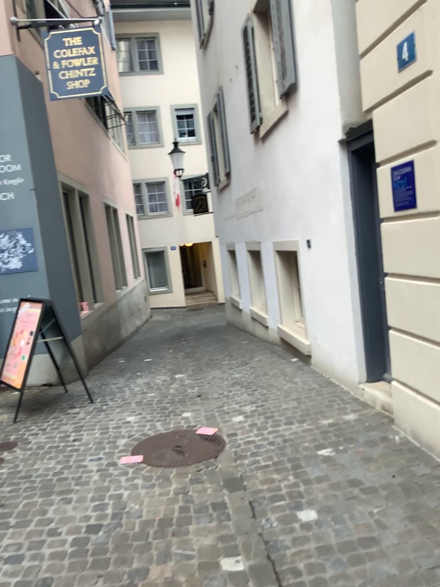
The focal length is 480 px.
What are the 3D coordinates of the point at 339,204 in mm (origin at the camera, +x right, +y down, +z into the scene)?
(1016, -701, 4062)

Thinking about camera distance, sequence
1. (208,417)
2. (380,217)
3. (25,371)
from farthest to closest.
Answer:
1. (25,371)
2. (208,417)
3. (380,217)

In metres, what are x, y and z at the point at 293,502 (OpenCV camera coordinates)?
(0.42, 1.20, 2.69)

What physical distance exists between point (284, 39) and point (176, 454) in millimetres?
4080

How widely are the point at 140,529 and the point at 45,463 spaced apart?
1218mm

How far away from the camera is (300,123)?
4.63 m

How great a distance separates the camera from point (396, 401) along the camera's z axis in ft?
10.9

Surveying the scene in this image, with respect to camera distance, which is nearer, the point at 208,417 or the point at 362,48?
the point at 362,48

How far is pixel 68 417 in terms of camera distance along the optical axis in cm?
441

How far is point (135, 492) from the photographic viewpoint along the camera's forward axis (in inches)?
116

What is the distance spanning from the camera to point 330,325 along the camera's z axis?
4.60 meters

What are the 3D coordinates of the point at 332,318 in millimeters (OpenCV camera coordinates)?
(1067, 298, 4523)

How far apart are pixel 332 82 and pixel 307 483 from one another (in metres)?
3.05

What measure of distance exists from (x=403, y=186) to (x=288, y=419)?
2034 millimetres

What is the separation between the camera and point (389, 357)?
3.29m

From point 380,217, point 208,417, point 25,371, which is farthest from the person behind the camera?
point 25,371

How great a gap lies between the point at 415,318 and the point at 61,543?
7.71 ft

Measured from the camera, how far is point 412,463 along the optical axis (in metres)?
2.89

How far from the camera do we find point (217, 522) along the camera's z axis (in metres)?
2.58

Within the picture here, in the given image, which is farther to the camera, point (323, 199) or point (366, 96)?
point (323, 199)

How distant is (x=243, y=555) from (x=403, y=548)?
738 mm

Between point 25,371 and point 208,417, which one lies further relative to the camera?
point 25,371

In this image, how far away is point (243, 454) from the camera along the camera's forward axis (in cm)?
339
